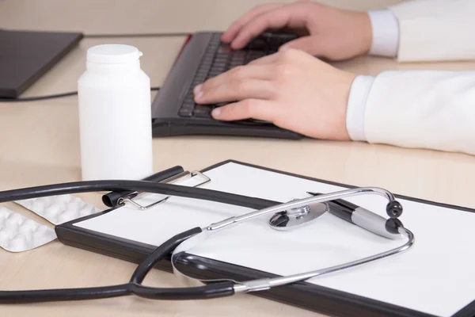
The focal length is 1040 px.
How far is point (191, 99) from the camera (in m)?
1.068
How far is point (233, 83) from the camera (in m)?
1.044
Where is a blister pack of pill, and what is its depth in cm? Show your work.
Position in the image: (58, 208)
Edge pixels: (15, 202), (100, 210)
Apparent span = sqrt((100 - 15)^2 + (210 - 202)^2) = 85 px
True span: about 6.9 cm
Depth = focal length * true span / apparent span = 1040 * 6.9 / 85 = 84.4 cm
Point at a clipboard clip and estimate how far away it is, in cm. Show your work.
Position in the image: (166, 181)
Edge pixels: (118, 205), (204, 174)
Apparent span = sqrt((204 - 118)^2 + (205 - 174)^2) = 91 px
True span: about 7.4 cm
Depth = focal length * true span / apparent span = 1040 * 7.4 / 91 = 84.6 cm
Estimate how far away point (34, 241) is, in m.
0.816
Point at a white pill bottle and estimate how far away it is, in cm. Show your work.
Position in the image: (114, 116)
Edge pixels: (112, 44), (117, 177)
Apparent span = sqrt((117 - 112)^2 + (177 - 44)^2) = 133 px
True span: about 11.2 cm
Depth = focal length * true span / apparent span = 1040 * 11.2 / 133 = 87.6 cm
